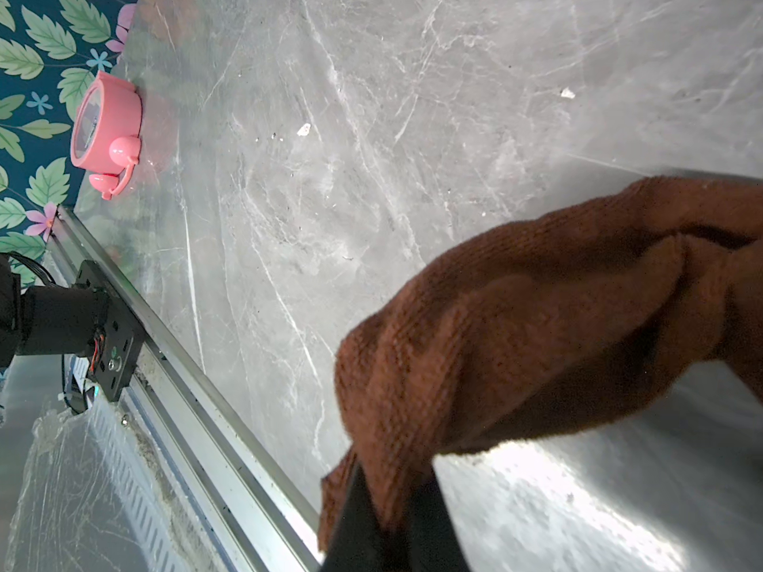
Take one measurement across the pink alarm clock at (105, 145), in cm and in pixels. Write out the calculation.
True size ~ 13.7 cm
Opposite edges: (98, 191), (116, 77)
Size in the image = sqrt((116 - 98)**2 + (191 - 77)**2) = 115 px
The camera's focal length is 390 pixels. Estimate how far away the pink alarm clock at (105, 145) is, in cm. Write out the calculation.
Depth = focal length * true size / size in the image = 390 * 13.7 / 115 = 46.5 cm
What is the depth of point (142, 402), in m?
0.35
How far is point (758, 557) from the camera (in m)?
0.11
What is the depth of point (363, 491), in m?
0.07
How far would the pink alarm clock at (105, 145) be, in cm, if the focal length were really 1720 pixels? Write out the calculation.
Depth = focal length * true size / size in the image = 1720 * 13.7 / 115 = 204.9 cm
